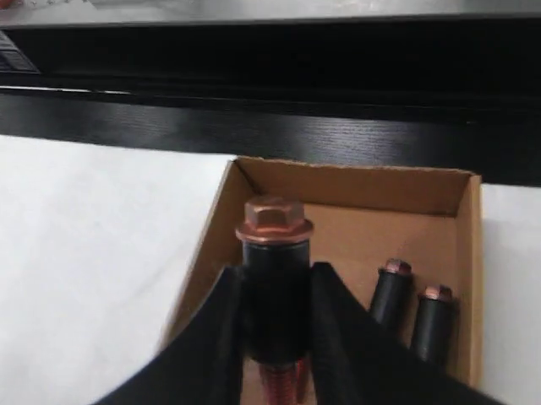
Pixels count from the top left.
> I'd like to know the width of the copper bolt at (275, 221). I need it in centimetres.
1.6 centimetres
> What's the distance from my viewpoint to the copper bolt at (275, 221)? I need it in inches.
4.1 inches
